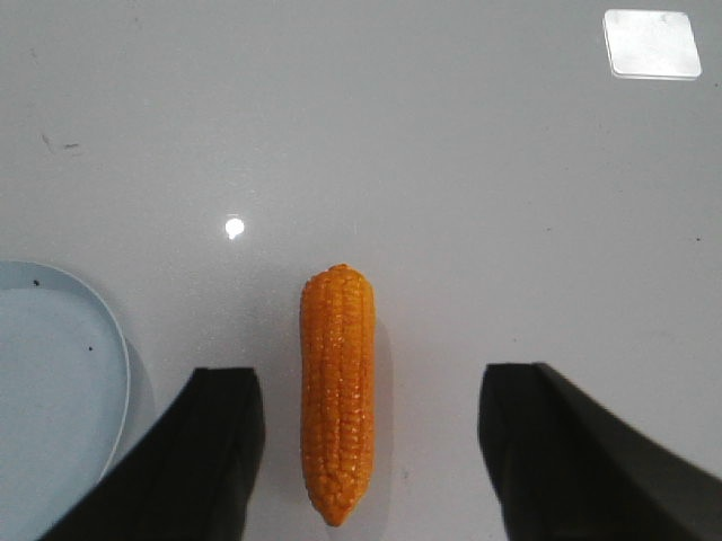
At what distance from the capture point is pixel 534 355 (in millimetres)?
340

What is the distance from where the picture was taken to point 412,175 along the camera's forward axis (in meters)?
0.397

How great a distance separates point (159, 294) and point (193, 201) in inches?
2.81

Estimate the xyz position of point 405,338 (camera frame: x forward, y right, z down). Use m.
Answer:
(0.345, 0.030, 0.051)

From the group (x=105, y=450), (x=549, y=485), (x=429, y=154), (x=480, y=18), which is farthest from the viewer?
(x=480, y=18)

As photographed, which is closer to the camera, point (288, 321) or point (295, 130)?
point (288, 321)

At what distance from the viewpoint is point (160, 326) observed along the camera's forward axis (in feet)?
1.148

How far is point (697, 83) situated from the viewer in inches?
16.95

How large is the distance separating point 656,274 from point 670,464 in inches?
12.75

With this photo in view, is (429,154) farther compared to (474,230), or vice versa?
(429,154)

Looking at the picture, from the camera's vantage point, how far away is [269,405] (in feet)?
1.078

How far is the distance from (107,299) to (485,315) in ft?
0.792

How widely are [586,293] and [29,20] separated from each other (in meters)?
0.489

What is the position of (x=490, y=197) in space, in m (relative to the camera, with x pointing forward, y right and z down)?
(0.388, 0.093, -0.042)

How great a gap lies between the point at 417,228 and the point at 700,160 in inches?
8.26

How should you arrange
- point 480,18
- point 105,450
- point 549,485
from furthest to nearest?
point 480,18 > point 105,450 > point 549,485

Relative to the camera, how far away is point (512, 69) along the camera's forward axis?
1.441 ft

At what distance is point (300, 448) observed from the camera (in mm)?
288

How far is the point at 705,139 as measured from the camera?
1.338ft

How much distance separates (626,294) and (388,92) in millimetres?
223

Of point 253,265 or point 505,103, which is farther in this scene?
point 505,103

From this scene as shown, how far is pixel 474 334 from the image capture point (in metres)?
0.346

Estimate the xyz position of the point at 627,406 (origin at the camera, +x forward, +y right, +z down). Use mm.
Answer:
(326, 157, 87)
